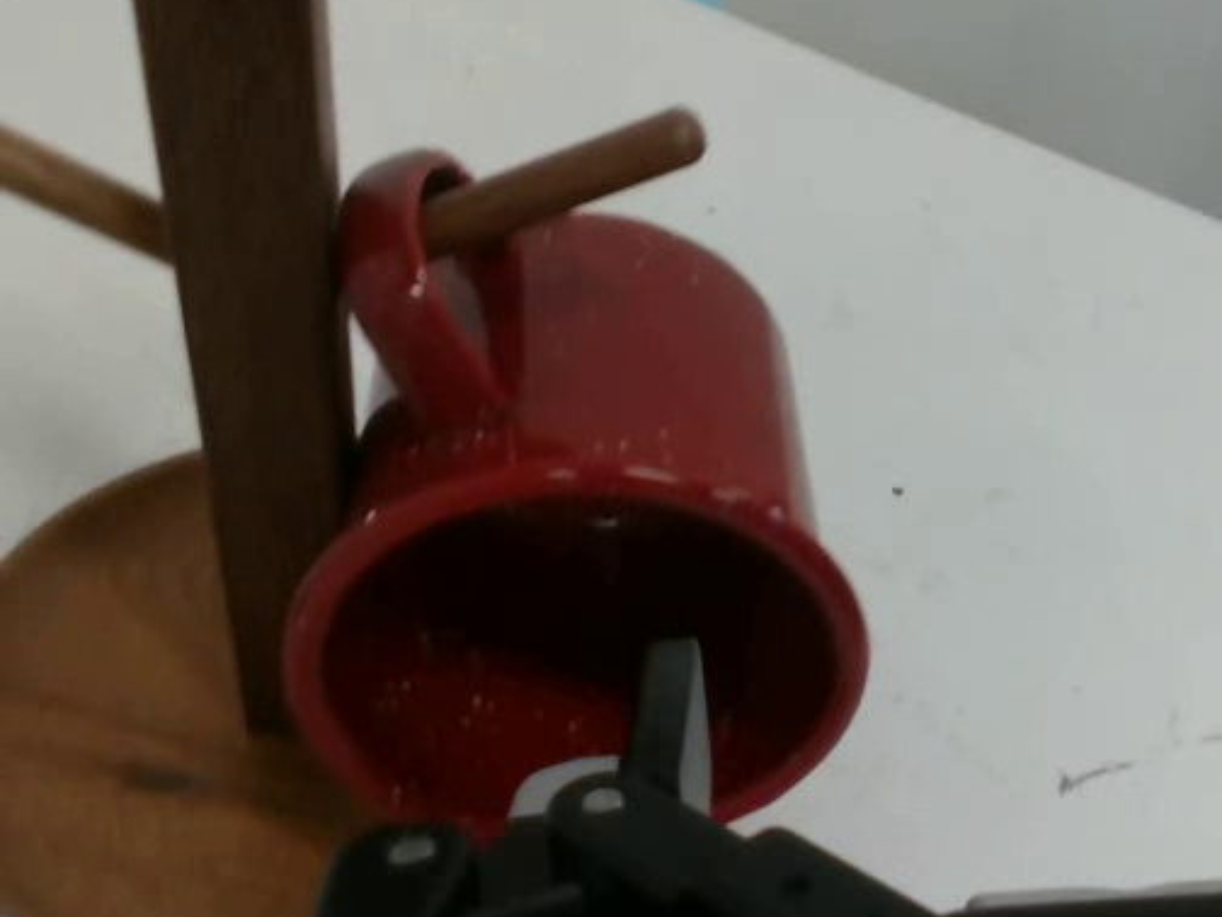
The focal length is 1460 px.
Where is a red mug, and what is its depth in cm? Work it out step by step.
Position in the image: (585, 481)
Edges: (357, 481), (814, 540)
Size in the image = √((814 - 357)² + (540 - 481)²) = 461 px
Real size ≈ 7.5 cm
Distance = focal length × real size / size in the image = 1460 × 7.5 / 461 = 23.8 cm
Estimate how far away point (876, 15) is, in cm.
95.7
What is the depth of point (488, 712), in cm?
28.7
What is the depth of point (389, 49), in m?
0.519
